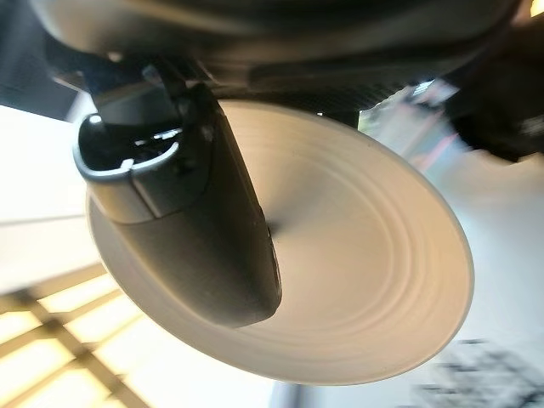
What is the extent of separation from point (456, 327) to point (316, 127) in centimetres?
12.4

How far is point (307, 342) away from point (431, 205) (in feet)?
0.448

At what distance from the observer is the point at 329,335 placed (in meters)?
0.177

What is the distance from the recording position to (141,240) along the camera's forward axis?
0.067 m

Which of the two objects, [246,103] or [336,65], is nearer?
[336,65]

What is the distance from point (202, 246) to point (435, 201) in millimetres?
82

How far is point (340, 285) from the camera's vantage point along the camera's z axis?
147 millimetres

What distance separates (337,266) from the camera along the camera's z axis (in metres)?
0.138

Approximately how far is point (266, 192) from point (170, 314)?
0.425 feet

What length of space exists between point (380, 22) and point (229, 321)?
9.1 cm

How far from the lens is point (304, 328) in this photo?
0.179 meters

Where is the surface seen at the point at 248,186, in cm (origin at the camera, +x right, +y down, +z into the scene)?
(-0.6, -0.7, 7.2)

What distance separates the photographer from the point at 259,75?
5.7cm

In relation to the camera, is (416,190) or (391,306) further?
(391,306)

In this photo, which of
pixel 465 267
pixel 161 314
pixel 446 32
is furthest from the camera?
pixel 161 314

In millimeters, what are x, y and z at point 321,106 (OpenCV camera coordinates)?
(15, -31, 75)

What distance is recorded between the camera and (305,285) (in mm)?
156

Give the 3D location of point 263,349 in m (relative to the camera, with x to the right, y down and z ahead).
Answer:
(-0.005, 0.102, 0.191)

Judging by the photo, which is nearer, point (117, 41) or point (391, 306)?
point (117, 41)

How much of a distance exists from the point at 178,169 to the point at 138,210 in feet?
0.054

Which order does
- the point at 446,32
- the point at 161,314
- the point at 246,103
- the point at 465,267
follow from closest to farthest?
the point at 446,32 → the point at 246,103 → the point at 465,267 → the point at 161,314

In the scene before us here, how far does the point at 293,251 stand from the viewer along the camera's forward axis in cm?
14.0

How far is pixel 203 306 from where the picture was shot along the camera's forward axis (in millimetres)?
83
